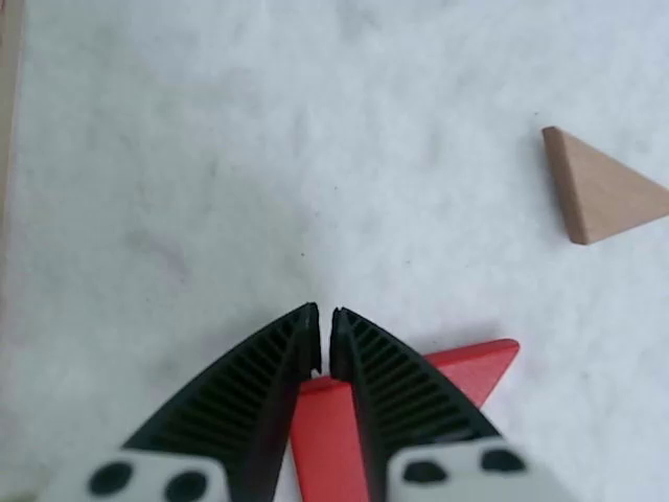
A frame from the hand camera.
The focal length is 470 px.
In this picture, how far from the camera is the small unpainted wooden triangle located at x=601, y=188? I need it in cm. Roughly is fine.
Approx. 13 centimeters.
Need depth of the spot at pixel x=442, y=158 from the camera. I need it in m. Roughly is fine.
Approx. 0.13 meters.
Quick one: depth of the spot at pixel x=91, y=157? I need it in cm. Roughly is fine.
Approx. 12 centimeters.
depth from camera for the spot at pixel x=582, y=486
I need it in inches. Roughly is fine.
Approx. 6 inches.
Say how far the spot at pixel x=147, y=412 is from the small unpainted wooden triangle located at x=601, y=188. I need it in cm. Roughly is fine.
Approx. 14 centimeters.
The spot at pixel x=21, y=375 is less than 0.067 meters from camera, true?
No.
